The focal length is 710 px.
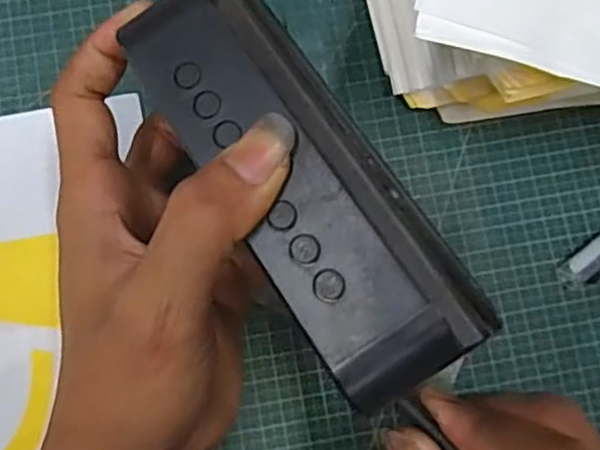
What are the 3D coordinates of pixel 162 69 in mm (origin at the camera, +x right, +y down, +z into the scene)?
(-42, -48, 209)

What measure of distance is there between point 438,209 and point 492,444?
0.501 feet

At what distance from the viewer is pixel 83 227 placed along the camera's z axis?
221 millimetres

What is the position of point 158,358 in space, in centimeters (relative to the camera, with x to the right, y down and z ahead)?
(-3.8, 3.4, 19.1)

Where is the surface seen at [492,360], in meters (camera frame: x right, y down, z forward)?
(0.087, 0.059, 0.353)

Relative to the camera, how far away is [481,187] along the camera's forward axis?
1.169 ft

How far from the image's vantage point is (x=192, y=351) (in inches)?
7.73

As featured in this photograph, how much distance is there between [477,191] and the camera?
35.6 centimetres

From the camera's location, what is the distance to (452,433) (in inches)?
8.84

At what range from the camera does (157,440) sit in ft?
0.67

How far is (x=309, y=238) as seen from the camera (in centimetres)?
19.7

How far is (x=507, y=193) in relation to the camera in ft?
1.17

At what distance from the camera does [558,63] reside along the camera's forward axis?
0.887ft
